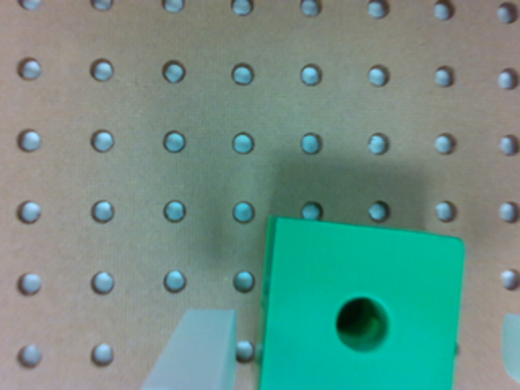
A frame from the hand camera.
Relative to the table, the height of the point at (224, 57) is 0 inches.
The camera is 7 inches above the table.
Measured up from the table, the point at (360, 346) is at 1 inch.
